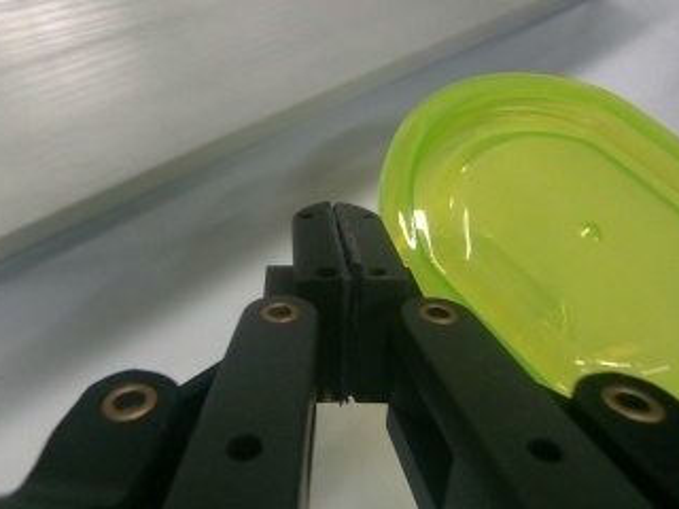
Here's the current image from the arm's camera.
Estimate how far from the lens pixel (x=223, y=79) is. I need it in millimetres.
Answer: Around 176 mm.
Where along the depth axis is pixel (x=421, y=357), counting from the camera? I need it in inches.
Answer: Around 2.8 in.
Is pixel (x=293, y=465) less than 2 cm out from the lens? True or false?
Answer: False.
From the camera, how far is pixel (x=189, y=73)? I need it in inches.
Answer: Around 6.8 in.
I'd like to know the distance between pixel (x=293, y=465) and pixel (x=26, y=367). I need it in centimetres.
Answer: Around 11.0 cm.
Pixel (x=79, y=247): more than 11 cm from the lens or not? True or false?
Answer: True.
